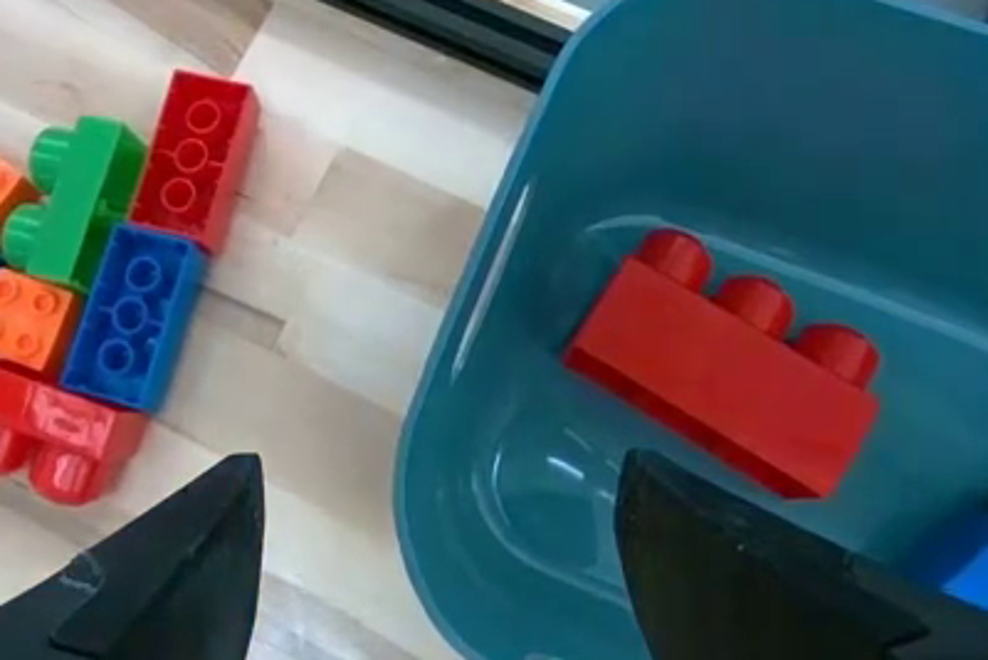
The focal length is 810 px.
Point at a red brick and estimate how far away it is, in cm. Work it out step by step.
Pixel: (720, 364)
Opposite edges: (607, 286), (862, 441)
Apparent size = √((862 - 607)² + (441 - 286)²) = 298 px
True size ≈ 9.6 cm
Depth = focal length × true size / apparent size = 810 × 9.6 / 298 = 26.1 cm
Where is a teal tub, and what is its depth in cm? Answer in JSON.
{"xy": [757, 144], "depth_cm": 25.2}
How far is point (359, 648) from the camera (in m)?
0.291
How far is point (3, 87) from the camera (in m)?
0.336
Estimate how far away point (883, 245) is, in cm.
27.5
